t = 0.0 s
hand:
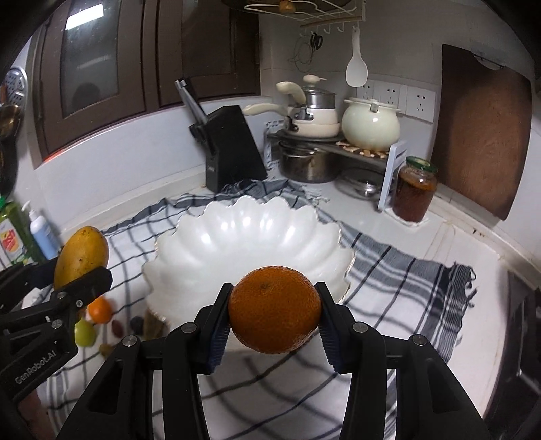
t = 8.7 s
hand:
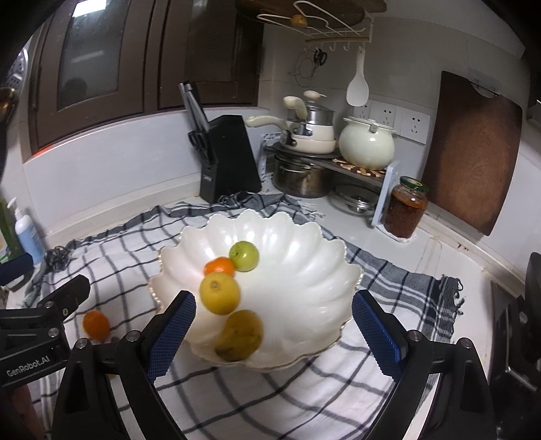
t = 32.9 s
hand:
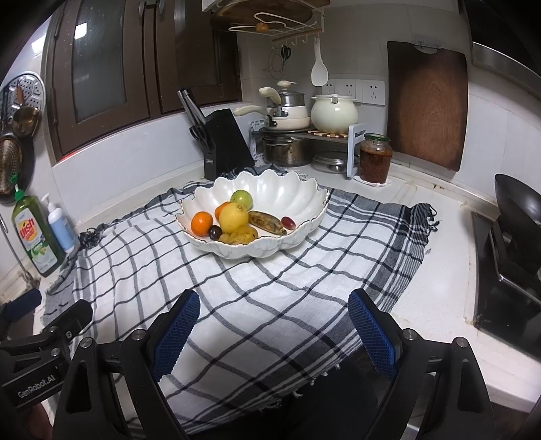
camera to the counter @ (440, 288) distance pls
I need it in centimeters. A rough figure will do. 25 centimetres
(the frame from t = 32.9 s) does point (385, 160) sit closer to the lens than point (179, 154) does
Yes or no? Yes
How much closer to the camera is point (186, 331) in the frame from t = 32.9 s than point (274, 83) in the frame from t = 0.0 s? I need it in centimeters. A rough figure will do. 49 centimetres
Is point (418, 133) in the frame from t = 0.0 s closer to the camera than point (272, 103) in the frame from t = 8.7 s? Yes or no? Yes
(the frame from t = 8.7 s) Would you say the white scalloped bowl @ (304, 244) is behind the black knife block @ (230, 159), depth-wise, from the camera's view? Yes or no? No
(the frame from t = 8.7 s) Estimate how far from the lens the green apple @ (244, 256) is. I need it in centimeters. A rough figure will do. 32 centimetres
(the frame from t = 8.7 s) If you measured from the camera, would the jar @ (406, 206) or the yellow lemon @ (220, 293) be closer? The yellow lemon
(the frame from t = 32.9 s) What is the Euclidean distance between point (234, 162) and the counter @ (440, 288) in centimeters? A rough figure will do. 66 centimetres
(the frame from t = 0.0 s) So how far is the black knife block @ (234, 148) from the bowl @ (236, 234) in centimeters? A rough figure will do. 25 centimetres
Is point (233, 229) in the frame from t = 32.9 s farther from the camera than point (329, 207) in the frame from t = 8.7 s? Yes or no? No
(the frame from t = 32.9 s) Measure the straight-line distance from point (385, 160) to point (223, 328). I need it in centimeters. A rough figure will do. 58 centimetres
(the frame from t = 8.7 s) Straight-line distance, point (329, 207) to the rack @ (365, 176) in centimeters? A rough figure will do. 15 centimetres
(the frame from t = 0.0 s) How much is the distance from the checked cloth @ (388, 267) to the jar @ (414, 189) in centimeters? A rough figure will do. 21 centimetres
